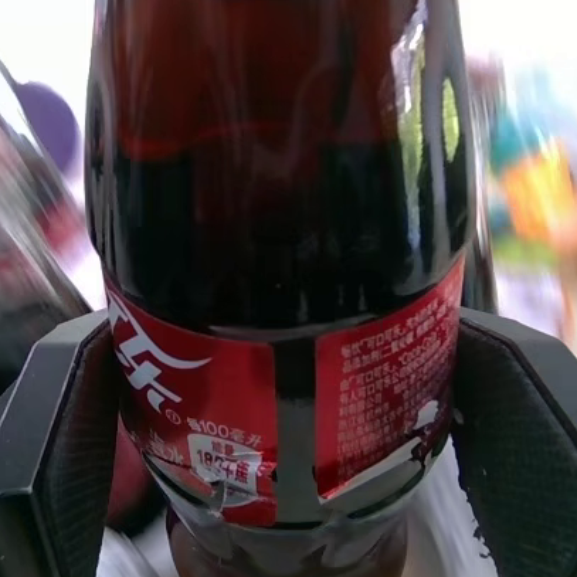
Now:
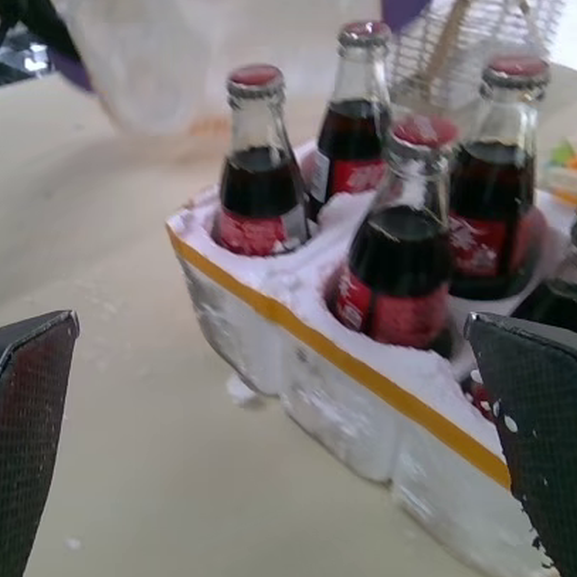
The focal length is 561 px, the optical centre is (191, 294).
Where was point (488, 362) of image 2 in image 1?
on the gripper
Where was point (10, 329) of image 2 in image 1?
on the gripper
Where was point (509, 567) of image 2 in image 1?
out of view
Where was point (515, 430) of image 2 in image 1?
on the gripper
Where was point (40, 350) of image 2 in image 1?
on the gripper
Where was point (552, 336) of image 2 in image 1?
on the gripper
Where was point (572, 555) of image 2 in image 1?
on the gripper
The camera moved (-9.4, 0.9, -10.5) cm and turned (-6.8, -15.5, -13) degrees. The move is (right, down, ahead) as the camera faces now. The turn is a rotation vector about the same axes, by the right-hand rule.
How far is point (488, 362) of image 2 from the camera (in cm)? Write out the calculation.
Match in image 1: it moves with the camera, so can't triangulate
Estimated depth ~ 9.6 cm
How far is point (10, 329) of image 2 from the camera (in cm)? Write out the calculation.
Match in image 1: it moves with the camera, so can't triangulate
Estimated depth ~ 8.7 cm
